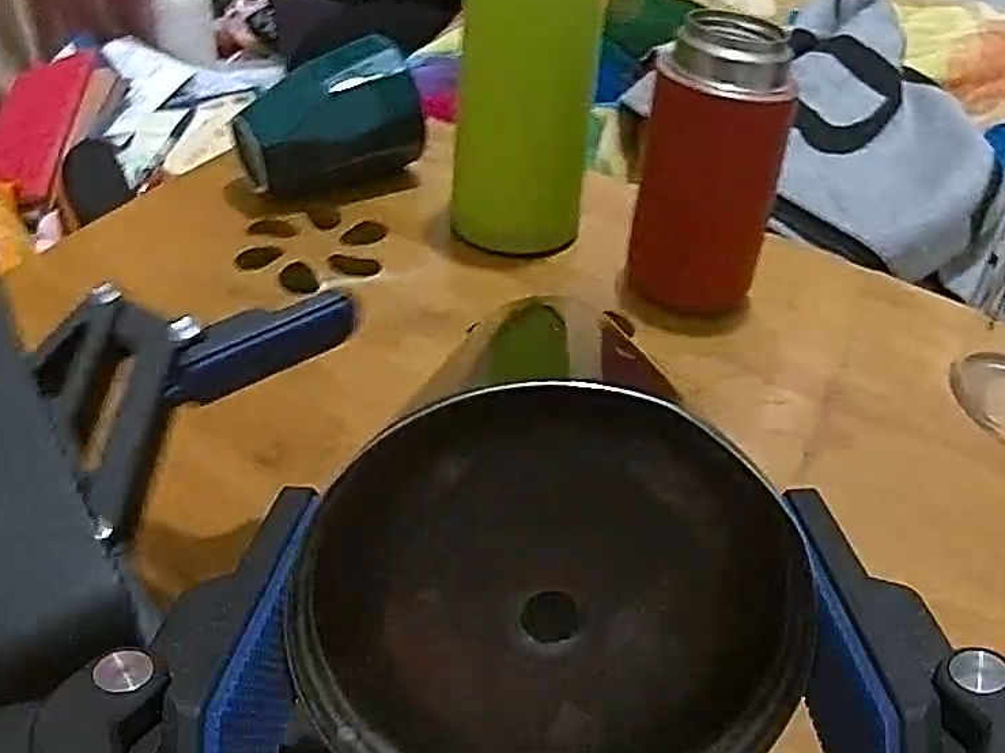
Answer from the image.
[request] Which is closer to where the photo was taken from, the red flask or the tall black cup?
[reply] tall black cup
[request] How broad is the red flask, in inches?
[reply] 2.4
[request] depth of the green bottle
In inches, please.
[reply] 14.0
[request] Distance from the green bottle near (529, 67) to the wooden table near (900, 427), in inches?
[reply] 8.7
